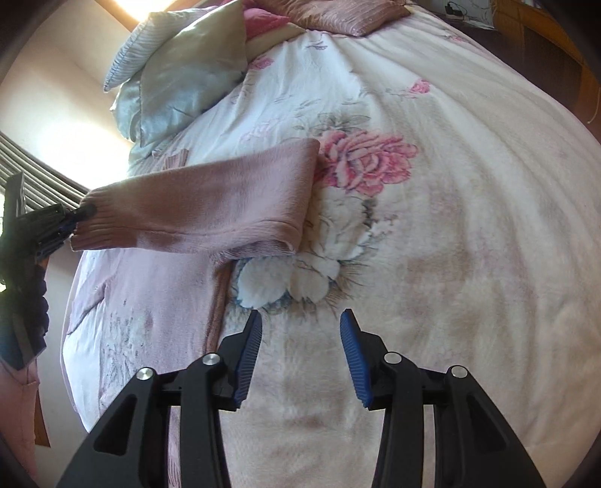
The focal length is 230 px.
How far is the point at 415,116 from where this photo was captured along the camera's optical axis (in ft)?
0.734

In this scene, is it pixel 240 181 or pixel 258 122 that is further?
pixel 258 122

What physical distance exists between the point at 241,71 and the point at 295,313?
2.264 feet

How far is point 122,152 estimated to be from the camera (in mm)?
1319

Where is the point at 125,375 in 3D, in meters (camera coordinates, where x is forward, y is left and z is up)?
(0.291, 0.326, -0.223)

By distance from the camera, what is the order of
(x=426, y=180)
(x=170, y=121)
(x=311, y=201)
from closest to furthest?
(x=426, y=180) < (x=311, y=201) < (x=170, y=121)

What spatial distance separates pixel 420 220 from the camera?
0.594ft

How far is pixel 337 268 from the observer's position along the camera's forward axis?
0.642 feet

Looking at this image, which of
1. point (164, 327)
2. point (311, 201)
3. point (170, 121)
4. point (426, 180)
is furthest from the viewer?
point (170, 121)

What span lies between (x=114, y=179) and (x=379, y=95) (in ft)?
6.064

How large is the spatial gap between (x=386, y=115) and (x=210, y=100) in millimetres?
562

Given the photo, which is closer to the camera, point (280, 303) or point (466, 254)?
point (466, 254)

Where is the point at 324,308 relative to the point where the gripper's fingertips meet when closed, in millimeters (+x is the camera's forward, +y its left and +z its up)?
(61, -19, -8)

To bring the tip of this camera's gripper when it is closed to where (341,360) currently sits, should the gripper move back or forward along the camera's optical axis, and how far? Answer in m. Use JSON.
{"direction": "forward", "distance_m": 0.041}

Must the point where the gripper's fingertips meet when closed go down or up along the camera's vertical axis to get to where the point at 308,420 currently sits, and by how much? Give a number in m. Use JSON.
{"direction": "down", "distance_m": 0.106}

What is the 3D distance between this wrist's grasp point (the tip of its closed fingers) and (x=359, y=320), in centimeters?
6.7

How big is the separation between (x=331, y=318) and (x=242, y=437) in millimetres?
158

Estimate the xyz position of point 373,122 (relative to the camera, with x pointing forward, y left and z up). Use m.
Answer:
(0.244, -0.091, 0.168)

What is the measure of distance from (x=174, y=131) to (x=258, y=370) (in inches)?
29.87

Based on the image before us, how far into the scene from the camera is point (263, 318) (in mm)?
209

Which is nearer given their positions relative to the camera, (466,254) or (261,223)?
(466,254)

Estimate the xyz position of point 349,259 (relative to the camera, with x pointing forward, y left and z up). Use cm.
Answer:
(19.5, -4.2, -0.3)

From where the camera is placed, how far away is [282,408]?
17.4 centimetres

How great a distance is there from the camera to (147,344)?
0.921 ft

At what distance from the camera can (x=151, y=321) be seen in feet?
0.956

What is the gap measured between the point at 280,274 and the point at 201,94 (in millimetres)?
637

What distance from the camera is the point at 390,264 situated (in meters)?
0.179
